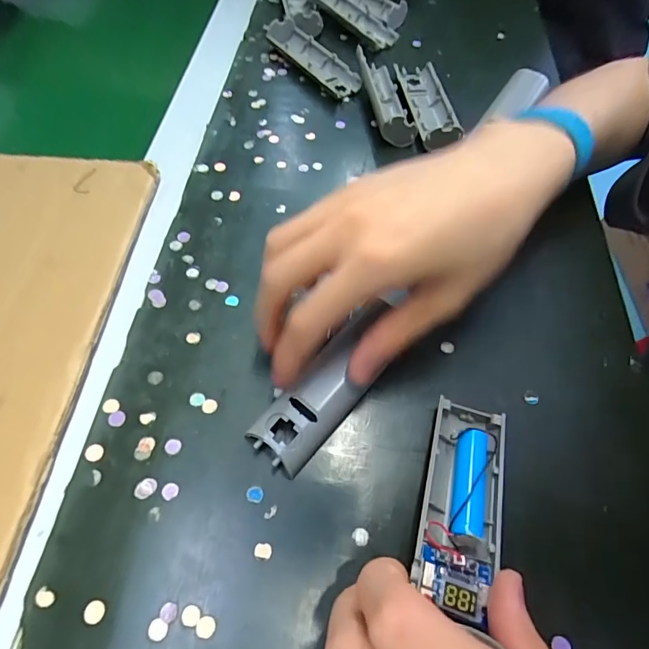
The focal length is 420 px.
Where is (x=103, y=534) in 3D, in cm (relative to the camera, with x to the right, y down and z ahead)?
(-10.3, 9.8, 19.6)

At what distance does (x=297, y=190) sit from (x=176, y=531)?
0.23 metres

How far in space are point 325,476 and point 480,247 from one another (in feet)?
0.44

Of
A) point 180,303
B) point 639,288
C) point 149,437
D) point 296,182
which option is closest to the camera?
point 149,437

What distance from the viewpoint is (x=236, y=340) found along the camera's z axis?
0.25 meters

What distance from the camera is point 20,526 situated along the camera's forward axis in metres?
0.19

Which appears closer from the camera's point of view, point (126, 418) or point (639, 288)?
point (126, 418)

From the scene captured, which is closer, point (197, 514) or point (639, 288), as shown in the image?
point (197, 514)

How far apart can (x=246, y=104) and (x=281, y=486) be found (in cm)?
30.7

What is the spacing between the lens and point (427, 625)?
0.360 feet

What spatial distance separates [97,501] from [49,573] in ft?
0.11

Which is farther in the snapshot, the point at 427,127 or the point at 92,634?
the point at 427,127

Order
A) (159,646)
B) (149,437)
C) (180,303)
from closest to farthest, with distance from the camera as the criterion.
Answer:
(159,646) < (149,437) < (180,303)

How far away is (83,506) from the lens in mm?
201

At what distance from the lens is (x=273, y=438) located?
20.8 centimetres

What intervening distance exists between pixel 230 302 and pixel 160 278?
1.92 inches

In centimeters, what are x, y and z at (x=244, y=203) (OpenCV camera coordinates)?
(-5.8, -8.8, 30.2)

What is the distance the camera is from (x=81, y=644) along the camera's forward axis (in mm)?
175

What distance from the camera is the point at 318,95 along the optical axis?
0.36m

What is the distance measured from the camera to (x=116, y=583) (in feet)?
0.61

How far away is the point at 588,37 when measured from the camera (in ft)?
2.17

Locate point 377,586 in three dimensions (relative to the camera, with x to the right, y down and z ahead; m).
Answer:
(0.016, 0.078, 0.125)

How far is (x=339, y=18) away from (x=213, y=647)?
48.7 centimetres
